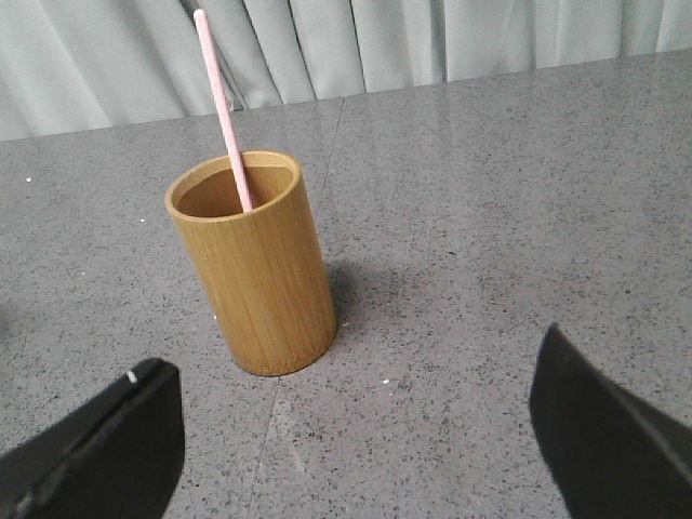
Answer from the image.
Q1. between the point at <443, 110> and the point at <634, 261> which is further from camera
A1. point at <443, 110>

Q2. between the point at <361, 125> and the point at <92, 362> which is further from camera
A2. point at <361, 125>

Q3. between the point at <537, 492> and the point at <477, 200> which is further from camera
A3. point at <477, 200>

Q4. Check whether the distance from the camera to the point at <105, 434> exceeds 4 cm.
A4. Yes

